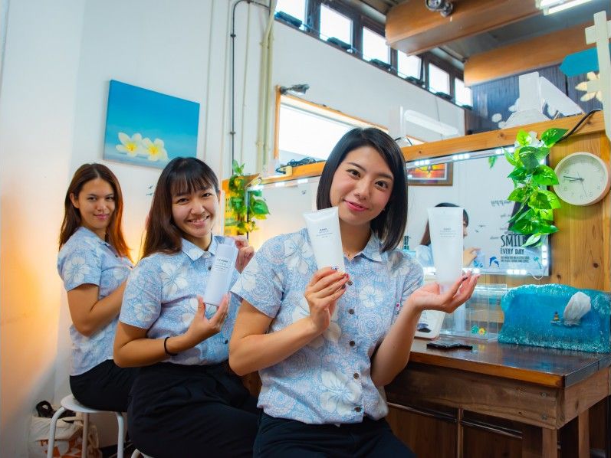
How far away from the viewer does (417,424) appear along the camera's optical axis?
74.8 inches

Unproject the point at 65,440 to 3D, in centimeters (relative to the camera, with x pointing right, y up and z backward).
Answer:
(-105, -93, -202)

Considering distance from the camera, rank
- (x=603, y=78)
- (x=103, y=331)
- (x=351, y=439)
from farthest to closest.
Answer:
1. (x=103, y=331)
2. (x=351, y=439)
3. (x=603, y=78)

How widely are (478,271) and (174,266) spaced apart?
3.83 feet

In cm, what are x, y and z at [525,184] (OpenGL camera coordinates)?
(77, 16, -162)

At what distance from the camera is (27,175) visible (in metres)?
2.06

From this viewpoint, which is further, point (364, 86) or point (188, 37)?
point (364, 86)

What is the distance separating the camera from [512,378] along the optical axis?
106cm

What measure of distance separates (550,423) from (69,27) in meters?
2.49

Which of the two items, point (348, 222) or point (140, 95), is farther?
point (140, 95)

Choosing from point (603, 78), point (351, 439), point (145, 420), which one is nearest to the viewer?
point (603, 78)

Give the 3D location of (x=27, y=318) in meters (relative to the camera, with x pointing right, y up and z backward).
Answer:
(-1.25, -0.40, -2.07)

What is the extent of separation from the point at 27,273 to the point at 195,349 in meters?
1.19

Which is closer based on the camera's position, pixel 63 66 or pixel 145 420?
pixel 145 420

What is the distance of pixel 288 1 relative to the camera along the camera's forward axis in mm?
3598

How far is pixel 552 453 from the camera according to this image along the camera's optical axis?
1.02m

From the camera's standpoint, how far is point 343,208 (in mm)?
1112

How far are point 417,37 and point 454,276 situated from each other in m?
3.24

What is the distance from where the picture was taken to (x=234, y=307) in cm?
145

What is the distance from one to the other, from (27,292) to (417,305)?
1828mm

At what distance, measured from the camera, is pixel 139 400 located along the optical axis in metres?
1.26

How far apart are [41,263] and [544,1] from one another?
8.70 ft

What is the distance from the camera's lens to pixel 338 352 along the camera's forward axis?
3.42ft
